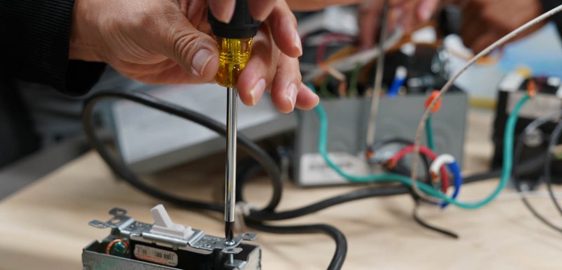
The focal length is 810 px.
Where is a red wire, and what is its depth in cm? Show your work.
Position in the image: (429, 155)
Endpoints: (401, 150), (448, 176)
Apparent size = √((448 - 401)² + (176 - 150)²) = 54 px
True size ≈ 5.0 cm
Distance from the camera = focal length · true size / apparent size = 810 · 5.0 / 54 = 75.0 cm
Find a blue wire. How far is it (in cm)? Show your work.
Position in the image: (457, 180)
Endpoints: (444, 208), (455, 161)
Apparent size = √((455 - 444)² + (208 - 161)²) = 48 px
True size ≈ 4.4 cm
Distance from the camera = focal length · true size / apparent size = 810 · 4.4 / 48 = 74.3 cm
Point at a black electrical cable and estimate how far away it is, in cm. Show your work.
Position in the image: (185, 114)
Endpoints: (82, 116), (281, 184)
Apparent size = √((281 - 82)² + (184 - 116)²) = 210 px
True size ≈ 17.9 cm
Distance from the camera = focal length · true size / apparent size = 810 · 17.9 / 210 = 69.0 cm
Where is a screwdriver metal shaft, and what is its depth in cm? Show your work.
Position in the image: (231, 163)
Endpoints: (229, 241), (232, 88)
Apparent size = √((232 - 229)² + (241 - 88)²) = 153 px
True size ≈ 10.7 cm
Distance from the camera = focal length · true size / apparent size = 810 · 10.7 / 153 = 56.6 cm
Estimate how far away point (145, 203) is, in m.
0.773
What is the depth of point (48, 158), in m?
0.864
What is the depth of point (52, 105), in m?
0.996
